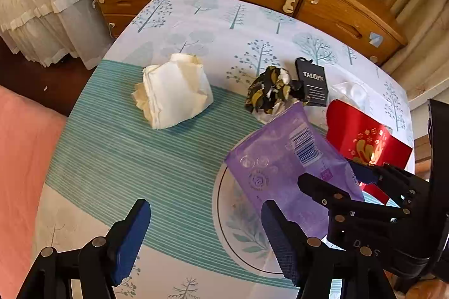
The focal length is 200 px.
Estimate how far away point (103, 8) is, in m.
0.643
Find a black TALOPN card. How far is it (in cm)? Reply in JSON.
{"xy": [313, 84], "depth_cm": 25.3}
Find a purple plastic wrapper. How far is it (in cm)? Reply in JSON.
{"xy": [288, 172], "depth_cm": 16.1}
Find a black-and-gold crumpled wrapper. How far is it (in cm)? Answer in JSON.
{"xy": [269, 90], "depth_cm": 20.6}
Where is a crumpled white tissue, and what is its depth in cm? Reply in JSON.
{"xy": [174, 95], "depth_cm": 20.9}
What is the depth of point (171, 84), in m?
0.203
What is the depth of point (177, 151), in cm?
24.1
